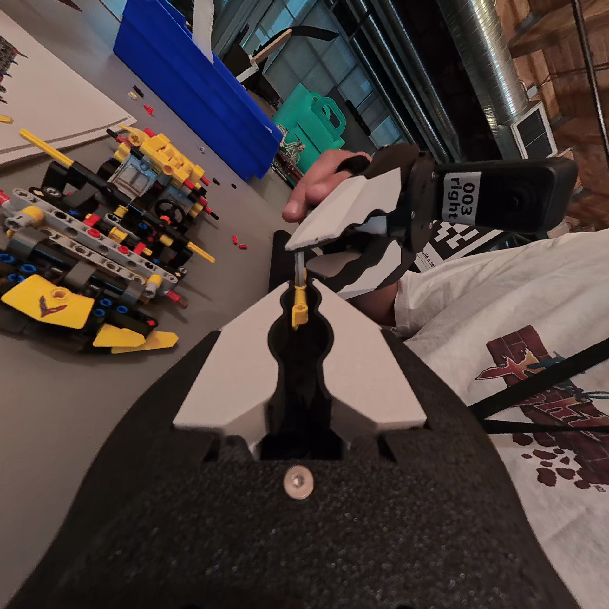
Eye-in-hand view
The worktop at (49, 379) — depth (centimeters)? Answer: 11.9 centimeters
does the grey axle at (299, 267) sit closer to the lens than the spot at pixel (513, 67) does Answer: yes
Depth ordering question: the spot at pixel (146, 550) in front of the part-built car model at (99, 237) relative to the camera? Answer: yes
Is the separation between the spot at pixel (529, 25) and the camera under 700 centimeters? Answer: yes
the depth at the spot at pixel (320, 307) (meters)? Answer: 0.108 meters
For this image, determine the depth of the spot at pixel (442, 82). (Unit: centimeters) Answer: 435.8 centimeters
